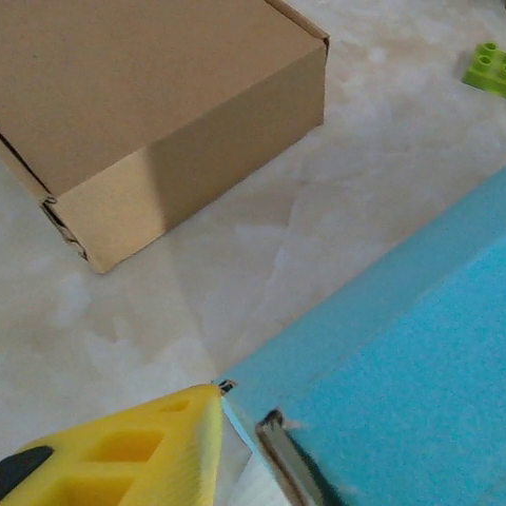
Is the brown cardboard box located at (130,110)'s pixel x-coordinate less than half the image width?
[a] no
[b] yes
[b] yes
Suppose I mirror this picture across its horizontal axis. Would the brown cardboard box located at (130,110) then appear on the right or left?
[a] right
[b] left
[b] left
